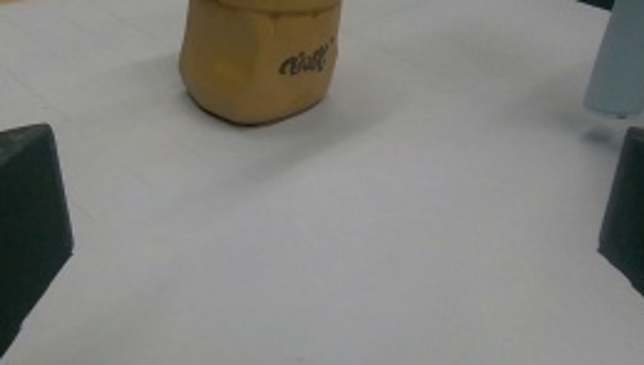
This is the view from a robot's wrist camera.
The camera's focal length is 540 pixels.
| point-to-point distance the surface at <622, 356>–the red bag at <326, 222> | not in view |
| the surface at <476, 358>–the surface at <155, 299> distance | 4.3 in |
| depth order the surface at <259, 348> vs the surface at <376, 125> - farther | the surface at <376, 125> |
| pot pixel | <262, 31> |
